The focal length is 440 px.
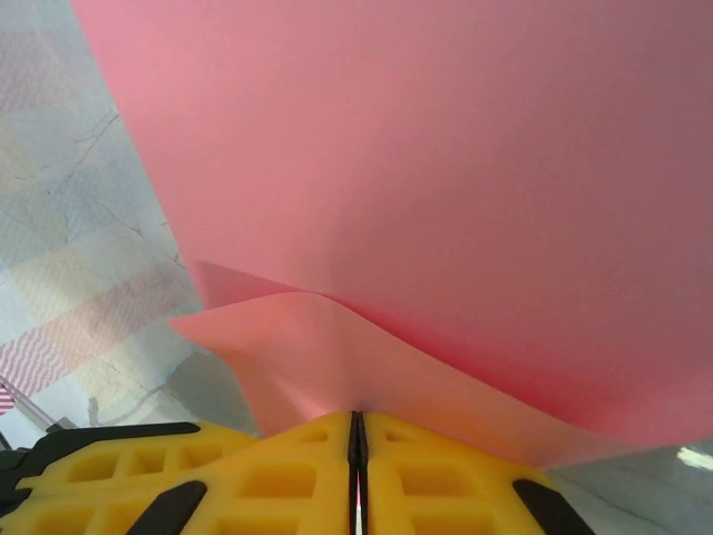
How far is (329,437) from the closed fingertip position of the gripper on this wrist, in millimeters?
17

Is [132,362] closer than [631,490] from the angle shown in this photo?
No

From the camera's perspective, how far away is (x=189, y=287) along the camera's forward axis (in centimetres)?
11.1

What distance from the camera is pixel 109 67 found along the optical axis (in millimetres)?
85

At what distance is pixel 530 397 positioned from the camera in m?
0.063

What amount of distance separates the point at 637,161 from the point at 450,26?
2.3 centimetres

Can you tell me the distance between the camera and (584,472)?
0.064m

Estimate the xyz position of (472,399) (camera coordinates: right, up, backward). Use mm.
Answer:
(19, -20, -68)

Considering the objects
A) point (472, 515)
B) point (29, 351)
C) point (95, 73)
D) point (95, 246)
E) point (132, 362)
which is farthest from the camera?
point (29, 351)

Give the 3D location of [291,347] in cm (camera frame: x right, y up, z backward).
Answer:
(-1.3, -1.6, -9.2)

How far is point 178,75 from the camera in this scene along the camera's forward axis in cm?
7.5

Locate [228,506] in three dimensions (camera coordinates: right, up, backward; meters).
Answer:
(-0.016, -0.032, -0.058)

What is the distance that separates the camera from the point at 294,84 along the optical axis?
0.061 m

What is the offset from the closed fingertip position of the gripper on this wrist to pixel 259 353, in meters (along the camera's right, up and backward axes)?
(-0.023, 0.015, -0.008)

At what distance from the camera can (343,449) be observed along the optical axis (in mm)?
72

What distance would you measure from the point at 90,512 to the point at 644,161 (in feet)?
0.369

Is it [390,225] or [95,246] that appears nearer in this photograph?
[390,225]

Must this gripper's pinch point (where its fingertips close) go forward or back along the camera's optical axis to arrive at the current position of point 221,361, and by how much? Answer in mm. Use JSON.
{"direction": "forward", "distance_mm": 29}

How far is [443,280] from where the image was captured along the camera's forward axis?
0.063 m

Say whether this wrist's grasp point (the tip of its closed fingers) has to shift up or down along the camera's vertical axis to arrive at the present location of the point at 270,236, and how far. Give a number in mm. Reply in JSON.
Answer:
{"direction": "up", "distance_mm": 41}

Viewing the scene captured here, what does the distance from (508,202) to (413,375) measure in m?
0.035

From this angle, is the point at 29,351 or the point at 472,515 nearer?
the point at 472,515

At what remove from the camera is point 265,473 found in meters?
0.071

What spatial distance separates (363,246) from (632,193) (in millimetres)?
37

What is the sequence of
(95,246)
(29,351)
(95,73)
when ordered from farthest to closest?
(29,351), (95,246), (95,73)

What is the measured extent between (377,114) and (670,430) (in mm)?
53
